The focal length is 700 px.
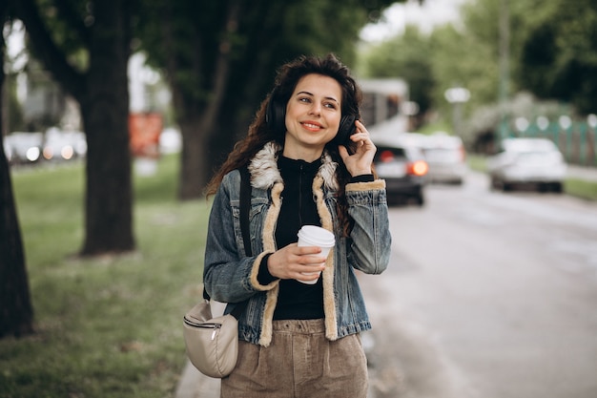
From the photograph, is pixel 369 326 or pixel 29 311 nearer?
pixel 369 326

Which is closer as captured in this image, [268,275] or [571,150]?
[268,275]

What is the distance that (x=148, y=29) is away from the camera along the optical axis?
1655 cm

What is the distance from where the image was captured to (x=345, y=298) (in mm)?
2451

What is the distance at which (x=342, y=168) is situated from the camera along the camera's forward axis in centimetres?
250

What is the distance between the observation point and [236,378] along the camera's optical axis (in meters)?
2.38

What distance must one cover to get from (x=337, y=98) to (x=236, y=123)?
22.2 metres

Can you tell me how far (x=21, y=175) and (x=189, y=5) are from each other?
660 inches

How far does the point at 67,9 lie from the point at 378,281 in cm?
600

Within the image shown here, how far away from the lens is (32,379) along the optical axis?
4645 mm

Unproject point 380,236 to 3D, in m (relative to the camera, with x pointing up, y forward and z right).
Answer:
(-0.13, 2.38, 0.28)

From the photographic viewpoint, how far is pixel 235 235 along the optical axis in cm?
242

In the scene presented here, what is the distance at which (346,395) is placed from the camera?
2.39m

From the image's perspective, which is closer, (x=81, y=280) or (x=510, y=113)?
(x=81, y=280)

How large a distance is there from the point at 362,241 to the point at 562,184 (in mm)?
21855

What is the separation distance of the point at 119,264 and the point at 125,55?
2.97 meters

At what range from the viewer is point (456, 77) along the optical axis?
207 ft

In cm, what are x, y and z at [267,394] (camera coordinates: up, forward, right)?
(-66, 236, -10)

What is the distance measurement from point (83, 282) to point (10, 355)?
3.02m

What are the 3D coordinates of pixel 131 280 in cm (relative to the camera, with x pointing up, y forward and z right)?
(-96, 830, -198)

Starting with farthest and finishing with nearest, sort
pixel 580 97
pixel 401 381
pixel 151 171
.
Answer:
1. pixel 580 97
2. pixel 151 171
3. pixel 401 381

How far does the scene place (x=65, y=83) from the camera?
9797mm

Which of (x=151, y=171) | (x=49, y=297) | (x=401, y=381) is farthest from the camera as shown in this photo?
(x=151, y=171)
